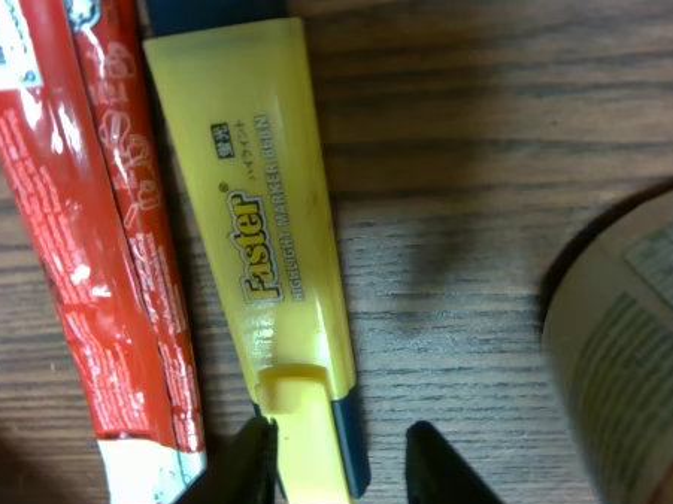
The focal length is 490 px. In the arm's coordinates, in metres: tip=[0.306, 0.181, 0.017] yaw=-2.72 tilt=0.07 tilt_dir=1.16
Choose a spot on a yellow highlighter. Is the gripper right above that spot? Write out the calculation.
Yellow highlighter: pixel (224, 49)
Where the gripper would land: (347, 398)
Error right in the image ≈ -0.019 m
Error up in the image ≈ 0.070 m
Image right, in the arm's axes = (cos(yaw), sin(yaw)) = (cos(-2.72), sin(-2.72)) = (-0.912, -0.409)
Image up, in the arm's axes = (-sin(yaw), cos(yaw)) = (0.409, -0.912)
Move = error right · image right + error up · image up = -0.019 · (-0.912, -0.409) + 0.070 · (0.409, -0.912) = (0.046, -0.056) m
New position = tip + move = (0.306, 0.181) + (0.046, -0.056) = (0.352, 0.125) m
Length of the move = √(0.046² + (-0.056)²) = 0.072 m
Lined up (within 0.02 m)? 0.072 ≥ 0.02, so no
